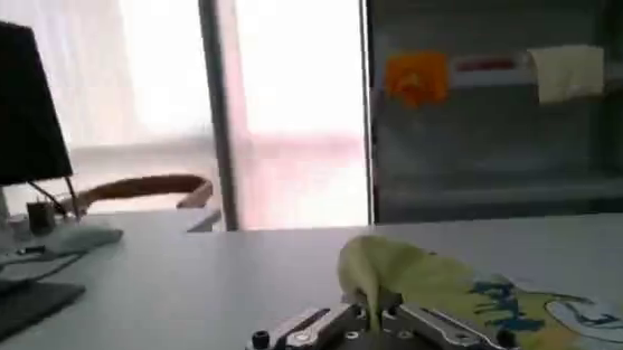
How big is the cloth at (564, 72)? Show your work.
Physical size ≈ 19.7 cm
Edge pixels: (537, 76), (603, 68)
Size in the image = √((603 - 537)² + (76 - 68)²) = 66 px
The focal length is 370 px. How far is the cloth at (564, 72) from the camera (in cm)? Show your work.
Depth = focal length × physical size / size in the image = 370 × 19.7 / 66 = 110.4 cm
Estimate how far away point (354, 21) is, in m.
1.60
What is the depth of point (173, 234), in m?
0.65
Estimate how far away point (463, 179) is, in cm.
135.3
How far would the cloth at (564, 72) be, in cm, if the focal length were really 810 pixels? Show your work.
Depth = focal length × physical size / size in the image = 810 × 19.7 / 66 = 241.8 cm
